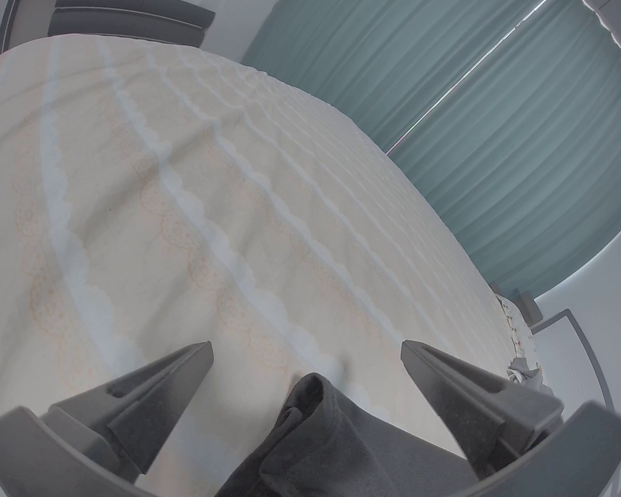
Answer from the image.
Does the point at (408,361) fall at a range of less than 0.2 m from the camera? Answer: Yes
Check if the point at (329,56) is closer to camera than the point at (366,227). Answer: No
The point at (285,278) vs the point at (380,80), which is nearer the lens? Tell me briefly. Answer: Going with the point at (285,278).
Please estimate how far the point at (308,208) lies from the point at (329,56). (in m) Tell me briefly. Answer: Estimated: 1.778 m.
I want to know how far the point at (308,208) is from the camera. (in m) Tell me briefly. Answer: Roughly 0.209 m.
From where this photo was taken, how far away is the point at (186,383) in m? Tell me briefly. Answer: I'd estimate 0.065 m.
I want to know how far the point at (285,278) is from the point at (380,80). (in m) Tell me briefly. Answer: The distance is about 1.671 m.
